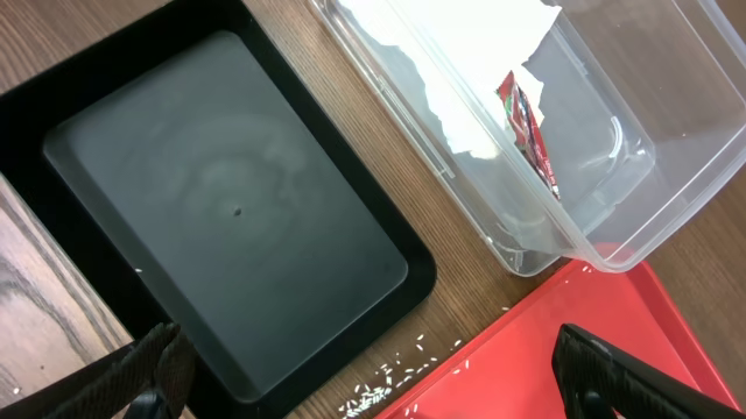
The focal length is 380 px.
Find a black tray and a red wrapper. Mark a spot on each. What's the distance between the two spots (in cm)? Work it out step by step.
Black tray: pixel (294, 269), depth ≈ 29.4 cm
Red wrapper: pixel (529, 140), depth ≈ 27.2 cm
Gap across the image ≈ 19.9 cm
Depth gap = 29.4 - 27.2 = 2.2 cm
Distance = √(gap across the image² + depth gap²) = √(19.9² + 2.2²) = 20.0 cm
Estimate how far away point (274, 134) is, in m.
0.300
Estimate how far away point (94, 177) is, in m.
0.275
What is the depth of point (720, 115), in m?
0.280
